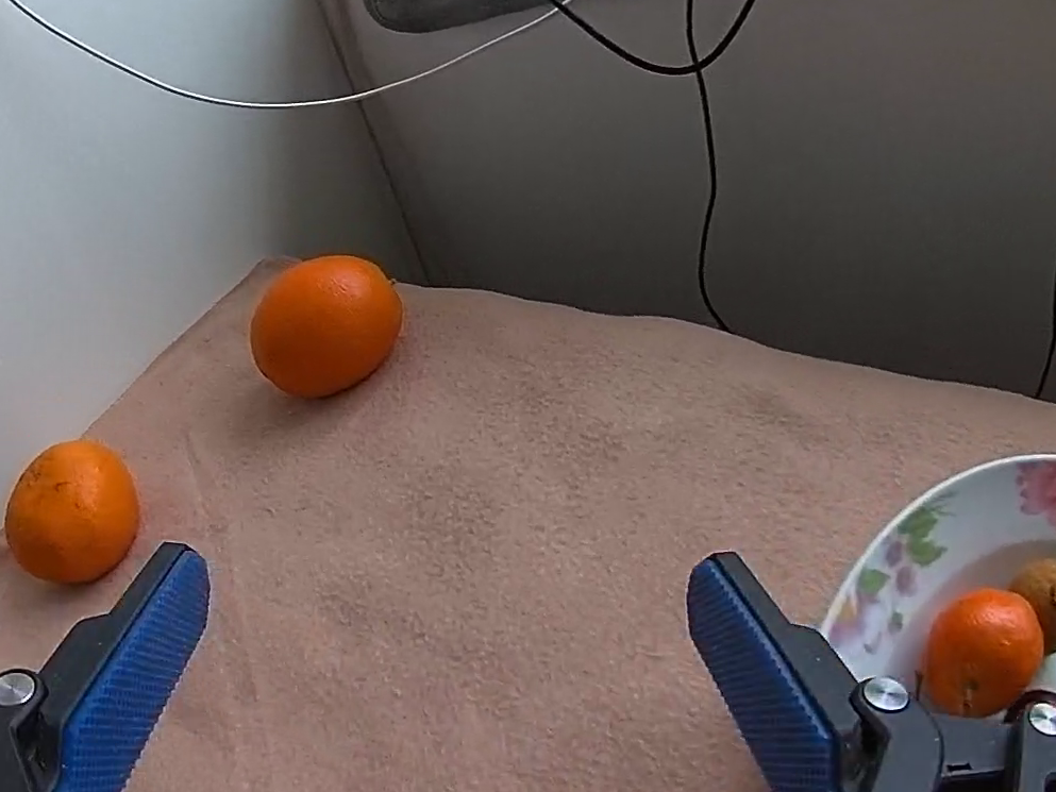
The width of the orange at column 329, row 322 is 0.075 m.
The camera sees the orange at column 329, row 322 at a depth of 0.295 m.
